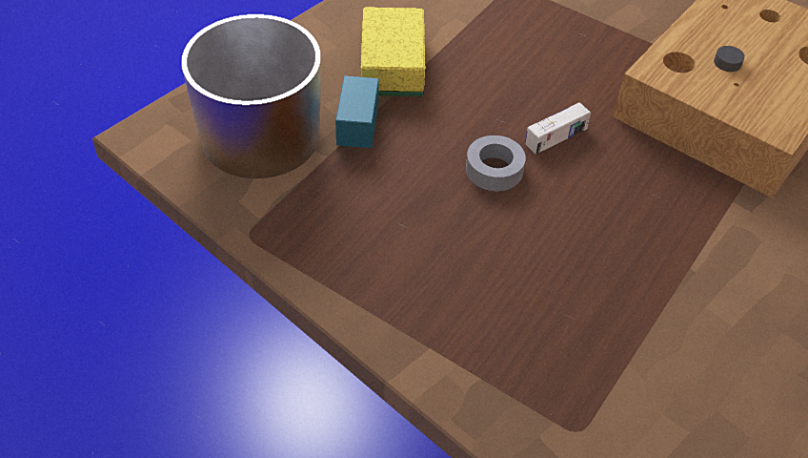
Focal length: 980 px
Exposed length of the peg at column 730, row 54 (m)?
Roughly 0.01 m
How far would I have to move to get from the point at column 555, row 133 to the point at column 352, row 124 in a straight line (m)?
Roughly 0.19 m
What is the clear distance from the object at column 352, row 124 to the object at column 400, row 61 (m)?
Roughly 0.01 m
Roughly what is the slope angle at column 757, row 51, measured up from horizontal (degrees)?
Roughly 0°
